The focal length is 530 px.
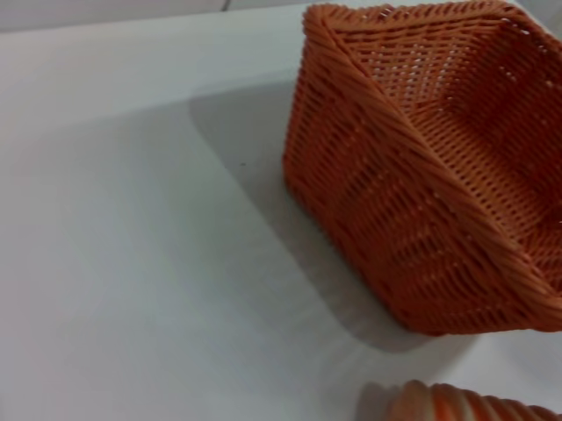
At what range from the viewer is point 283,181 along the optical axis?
316 mm

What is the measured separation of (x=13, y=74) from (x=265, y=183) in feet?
0.46

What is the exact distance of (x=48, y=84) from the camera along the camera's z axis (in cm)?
27.7

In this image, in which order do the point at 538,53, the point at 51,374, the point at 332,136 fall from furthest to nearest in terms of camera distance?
the point at 538,53, the point at 332,136, the point at 51,374

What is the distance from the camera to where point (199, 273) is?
25.1 centimetres

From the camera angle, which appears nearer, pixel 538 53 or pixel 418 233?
pixel 418 233

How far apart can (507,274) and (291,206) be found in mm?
132

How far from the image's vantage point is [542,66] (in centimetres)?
39.0

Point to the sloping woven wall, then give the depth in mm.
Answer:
[378, 202], 248 mm

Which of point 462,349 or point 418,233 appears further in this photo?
point 462,349

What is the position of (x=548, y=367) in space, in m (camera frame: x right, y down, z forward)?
(0.167, 0.094, 0.330)

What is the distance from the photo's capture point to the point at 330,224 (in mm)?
288

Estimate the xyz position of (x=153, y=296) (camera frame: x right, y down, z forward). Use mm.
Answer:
(-53, 37, 232)

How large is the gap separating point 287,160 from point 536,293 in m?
0.14

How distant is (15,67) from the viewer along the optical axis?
10.79 inches

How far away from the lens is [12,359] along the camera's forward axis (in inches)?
7.58

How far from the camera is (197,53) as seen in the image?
0.35 metres

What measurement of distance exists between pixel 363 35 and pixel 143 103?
12.6 cm
